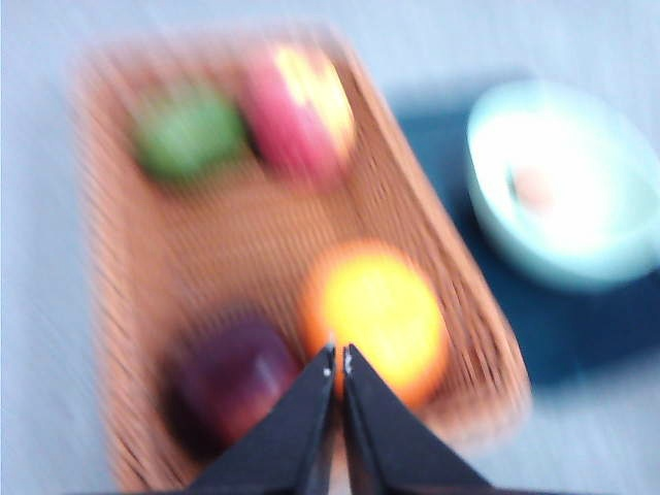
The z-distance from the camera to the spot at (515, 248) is 31.4cm.
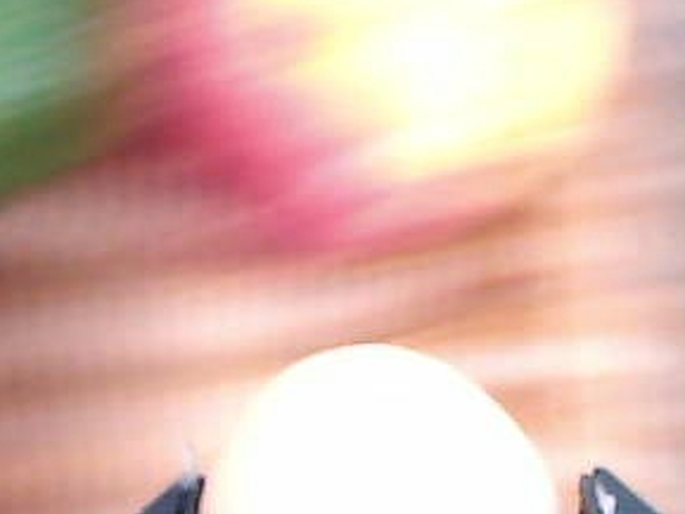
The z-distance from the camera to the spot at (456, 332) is 22.3cm.
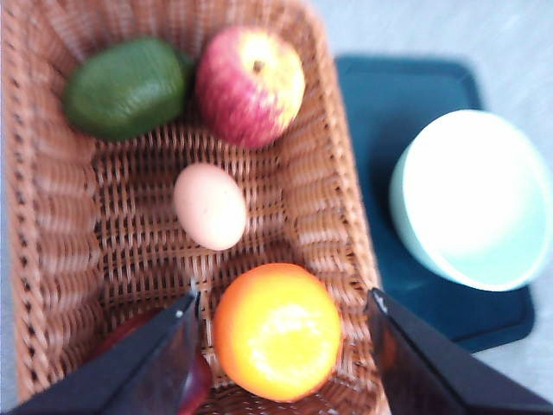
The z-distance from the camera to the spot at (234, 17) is 27.6cm.
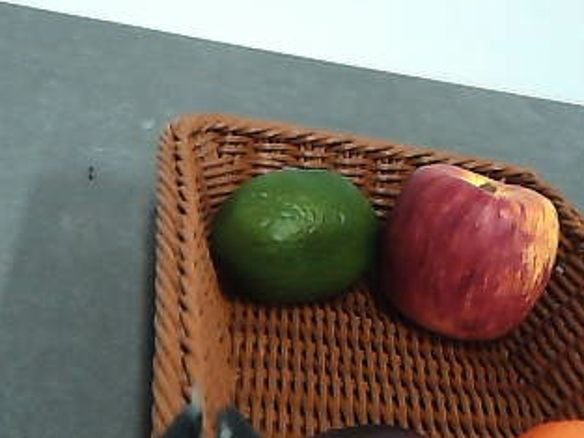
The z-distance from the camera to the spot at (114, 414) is 30.6cm.
